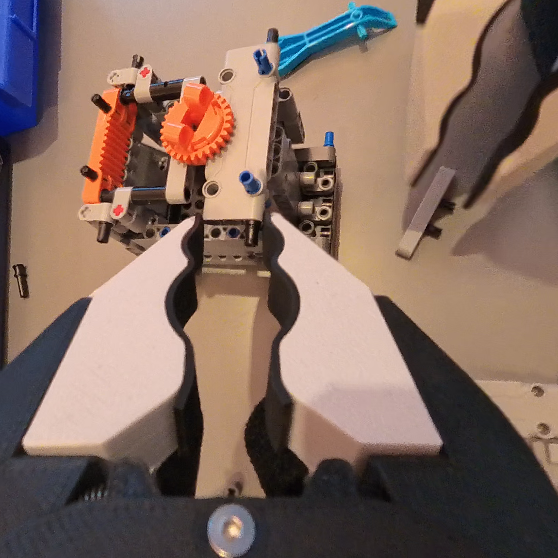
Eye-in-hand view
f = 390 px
(1) What's the as-the-crow-flies distance from the point at <264, 480> to the point at <405, 345> (cm)?
Solution: 16.0cm
(2) In this image, is the point at <264, 480> over 16cm away from the camera? Write 1 for yes and 0 for no.
Solution: 1
(3) How far is the point at <1, 284> located from the point at <285, 278> (cm)?
Solution: 25.0cm
(4) the point at <528, 42> further from lens than the point at <336, 304>
Write 1 for yes and 0 for no.
Solution: 1
(5) Need to know the nearer one: the point at <285, 278> or the point at <92, 496>.
Solution: the point at <92, 496>
(6) How much depth separates the point at <405, 345> from the point at <1, 284> (cm)?
Solution: 16.9cm
